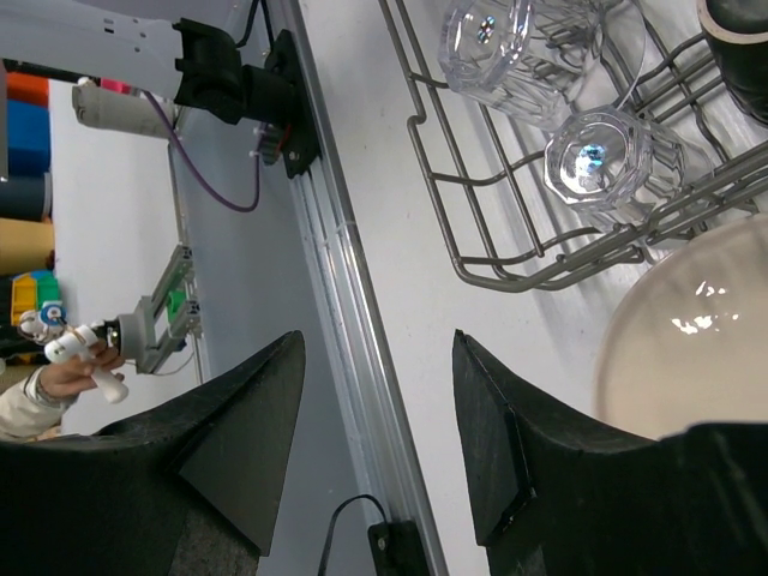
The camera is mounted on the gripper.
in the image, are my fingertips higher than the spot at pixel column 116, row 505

Yes.

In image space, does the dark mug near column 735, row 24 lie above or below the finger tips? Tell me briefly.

The dark mug near column 735, row 24 appears above the finger tips in the picture.

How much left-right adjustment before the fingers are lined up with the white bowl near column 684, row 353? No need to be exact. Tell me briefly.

6 inches to the right, more or less.

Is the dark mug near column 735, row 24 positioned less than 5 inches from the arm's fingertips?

no

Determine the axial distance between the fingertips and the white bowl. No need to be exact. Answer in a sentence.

That'd be 2 inches.

